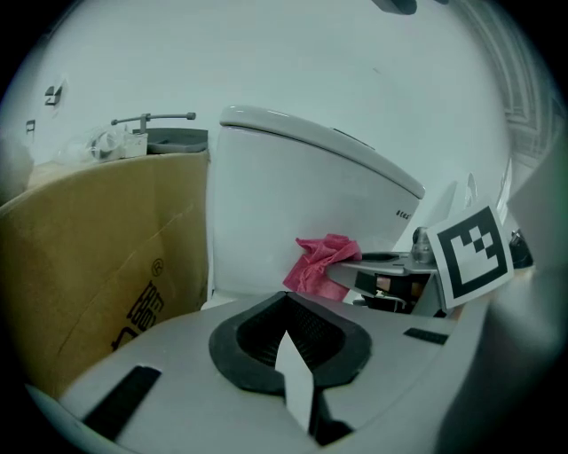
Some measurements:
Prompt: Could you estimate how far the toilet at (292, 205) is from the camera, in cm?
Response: 17.4

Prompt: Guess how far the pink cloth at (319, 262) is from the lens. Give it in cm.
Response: 15.8

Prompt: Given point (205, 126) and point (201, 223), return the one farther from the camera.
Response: point (201, 223)

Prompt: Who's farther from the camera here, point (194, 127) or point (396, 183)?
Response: point (194, 127)

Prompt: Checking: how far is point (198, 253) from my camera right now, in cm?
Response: 37.0

